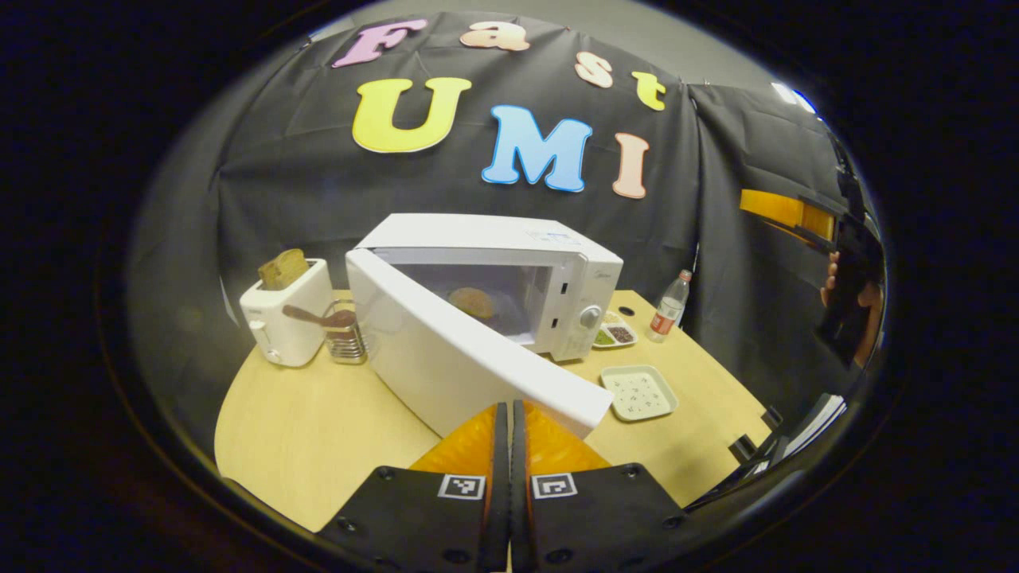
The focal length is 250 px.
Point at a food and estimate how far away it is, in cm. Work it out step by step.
Position in the image: (472, 300)
Endpoints: (453, 291), (494, 312)
Apparent size = sqrt((494 - 453)^2 + (312 - 291)^2) = 46 px
Real size: about 10.6 cm
Depth = focal length * real size / apparent size = 250 * 10.6 / 46 = 57.6 cm
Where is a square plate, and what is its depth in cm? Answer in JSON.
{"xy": [639, 393], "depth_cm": 45.2}
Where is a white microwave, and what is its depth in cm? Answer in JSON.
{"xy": [509, 239], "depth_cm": 42.3}
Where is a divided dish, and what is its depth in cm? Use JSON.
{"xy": [611, 335], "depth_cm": 61.2}
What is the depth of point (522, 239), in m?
0.43
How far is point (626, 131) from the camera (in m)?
0.71
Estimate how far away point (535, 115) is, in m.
0.63
